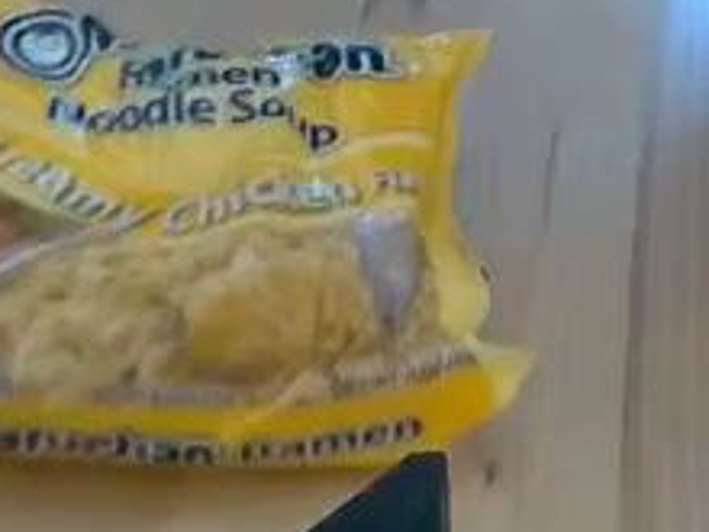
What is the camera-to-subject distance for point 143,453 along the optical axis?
216 millimetres

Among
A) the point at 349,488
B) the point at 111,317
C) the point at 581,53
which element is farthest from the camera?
the point at 581,53

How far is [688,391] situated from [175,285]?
0.429 ft

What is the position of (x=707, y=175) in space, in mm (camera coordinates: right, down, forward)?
(110, -28, 313)

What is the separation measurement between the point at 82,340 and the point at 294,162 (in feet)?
0.192

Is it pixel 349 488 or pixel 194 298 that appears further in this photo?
pixel 349 488

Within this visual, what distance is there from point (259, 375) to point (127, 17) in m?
0.165

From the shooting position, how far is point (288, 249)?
215 millimetres

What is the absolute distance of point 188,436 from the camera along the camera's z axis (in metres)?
0.212

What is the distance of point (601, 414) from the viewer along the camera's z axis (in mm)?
250

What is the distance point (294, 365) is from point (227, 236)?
2.9 cm

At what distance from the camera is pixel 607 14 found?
36.6 cm

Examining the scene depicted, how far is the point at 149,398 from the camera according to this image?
8.20 inches

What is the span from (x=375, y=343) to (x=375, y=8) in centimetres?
17.0

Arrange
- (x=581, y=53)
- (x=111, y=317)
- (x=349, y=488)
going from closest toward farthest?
(x=111, y=317) < (x=349, y=488) < (x=581, y=53)

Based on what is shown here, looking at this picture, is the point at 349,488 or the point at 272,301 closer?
the point at 272,301

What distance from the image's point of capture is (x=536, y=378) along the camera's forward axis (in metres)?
0.255

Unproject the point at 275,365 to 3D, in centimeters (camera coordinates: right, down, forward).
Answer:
(-1.5, 2.0, 21.1)

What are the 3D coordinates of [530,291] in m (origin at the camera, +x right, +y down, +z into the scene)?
(0.047, 0.007, 0.275)

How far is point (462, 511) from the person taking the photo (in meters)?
0.230

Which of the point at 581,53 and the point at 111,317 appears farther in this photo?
the point at 581,53

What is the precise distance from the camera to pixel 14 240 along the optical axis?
216mm
